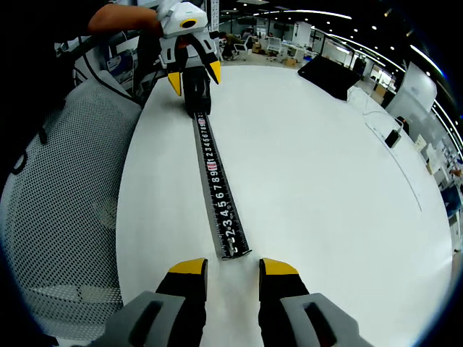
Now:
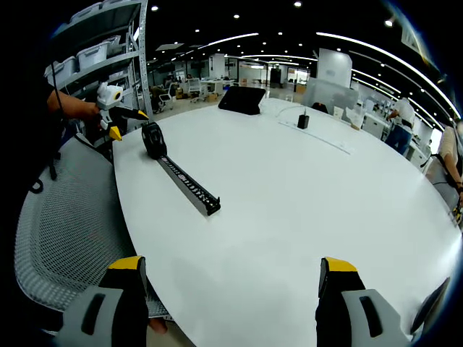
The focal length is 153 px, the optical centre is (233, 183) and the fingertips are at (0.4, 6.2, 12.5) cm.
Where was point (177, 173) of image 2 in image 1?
[209, 154]
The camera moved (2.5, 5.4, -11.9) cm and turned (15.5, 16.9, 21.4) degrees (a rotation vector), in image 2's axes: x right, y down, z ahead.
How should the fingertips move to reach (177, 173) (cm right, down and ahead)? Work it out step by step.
Same point in image 1: (209, 154)
Lens distortion: small
With the camera's turn undone = (209, 154) rotated by (-15.5, -16.9, -21.4) degrees = (158, 215)
Parallax in y = 215 - 173 = 42 px
Pixels from centre = 215 - 183 = 32 px
Depth = (focal length * move down - pixels from centre * move ahead) / parallax = (153 * 5.4 - 32 * (-11.9)) / 42 = (826.2 - (-380.8)) / 42 = 1207 / 42 = 28.7 cm
Right of the camera ≈ -11.0 cm
Down from the camera ≈ -2.0 cm
Offset = (right, down, depth) - fingertips = (-11.0, -2.0, 28.7) - (0.4, 6.2, 12.5) = (-11.4, -8.2, 16.2) cm
Between the fingers? no
